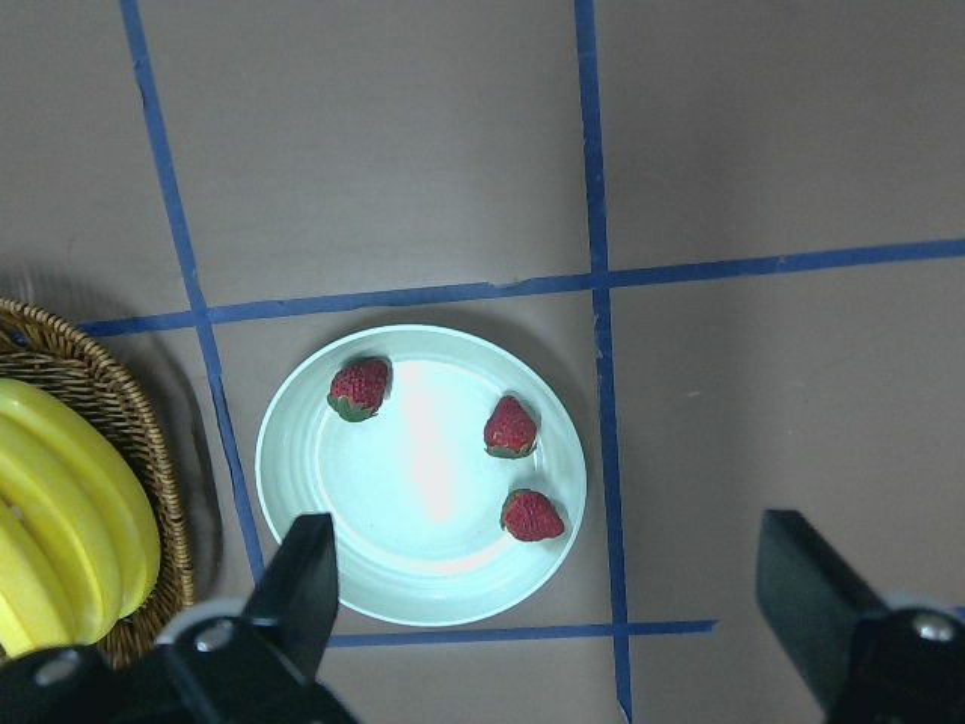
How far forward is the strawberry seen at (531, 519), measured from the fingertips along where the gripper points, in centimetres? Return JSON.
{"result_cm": 23.5}
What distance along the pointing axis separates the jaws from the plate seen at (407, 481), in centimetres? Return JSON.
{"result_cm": 26.4}
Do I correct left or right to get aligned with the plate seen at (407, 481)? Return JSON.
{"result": "left"}
